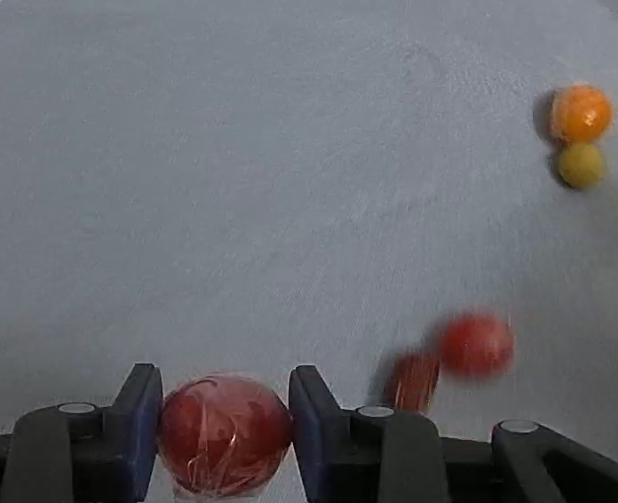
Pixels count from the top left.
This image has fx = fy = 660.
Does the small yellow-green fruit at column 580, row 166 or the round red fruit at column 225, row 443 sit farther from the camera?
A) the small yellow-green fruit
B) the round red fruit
A

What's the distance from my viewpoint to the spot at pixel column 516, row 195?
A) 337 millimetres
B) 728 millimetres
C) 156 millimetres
A

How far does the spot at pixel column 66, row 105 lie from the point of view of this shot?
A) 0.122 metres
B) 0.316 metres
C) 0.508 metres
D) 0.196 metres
B

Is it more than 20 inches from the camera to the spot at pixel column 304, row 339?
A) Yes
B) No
B

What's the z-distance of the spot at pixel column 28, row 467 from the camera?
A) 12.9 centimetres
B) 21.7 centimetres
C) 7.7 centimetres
C

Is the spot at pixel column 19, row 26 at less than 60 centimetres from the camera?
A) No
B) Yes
B

